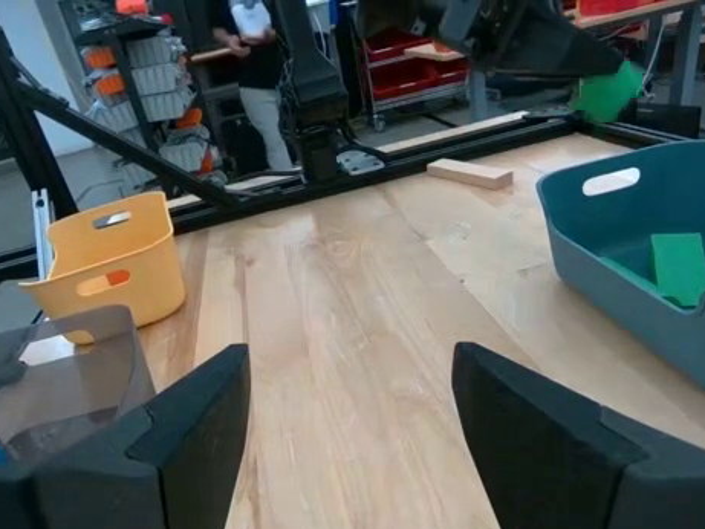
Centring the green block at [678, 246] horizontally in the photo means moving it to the left.
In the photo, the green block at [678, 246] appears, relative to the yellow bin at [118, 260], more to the right.
